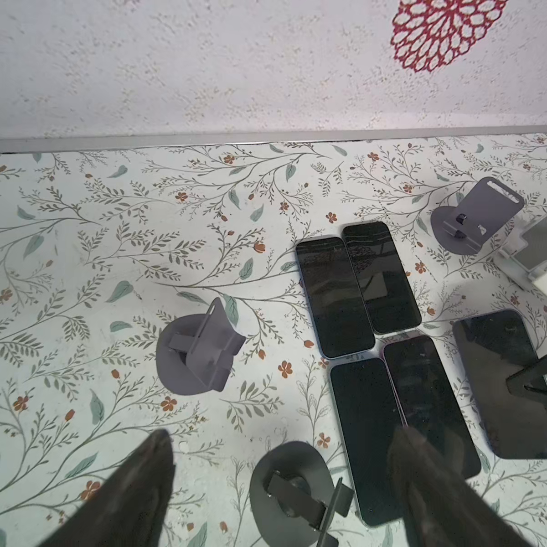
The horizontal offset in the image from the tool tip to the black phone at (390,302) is 13.9 centimeters right.
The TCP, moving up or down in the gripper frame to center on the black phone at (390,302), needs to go 12.5 centimeters down.
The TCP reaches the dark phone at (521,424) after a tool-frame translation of 27.7 centimeters right, 22.2 centimeters down and 17.9 centimeters forward.
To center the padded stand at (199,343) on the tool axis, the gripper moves 6.8 centimeters left and 7.3 centimeters down.
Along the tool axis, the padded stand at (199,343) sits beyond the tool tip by 13.8 centimeters.
